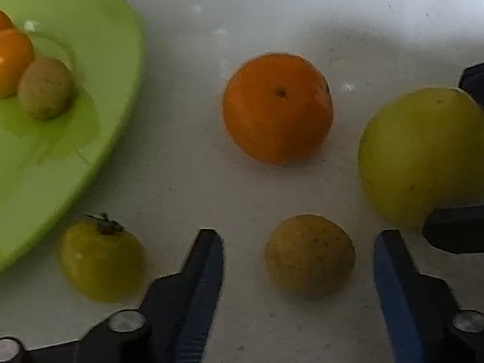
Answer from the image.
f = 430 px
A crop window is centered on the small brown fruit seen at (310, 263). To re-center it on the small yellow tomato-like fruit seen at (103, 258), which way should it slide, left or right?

left

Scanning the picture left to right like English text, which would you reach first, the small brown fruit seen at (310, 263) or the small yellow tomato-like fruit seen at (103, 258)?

the small yellow tomato-like fruit

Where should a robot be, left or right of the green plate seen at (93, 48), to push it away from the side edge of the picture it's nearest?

left

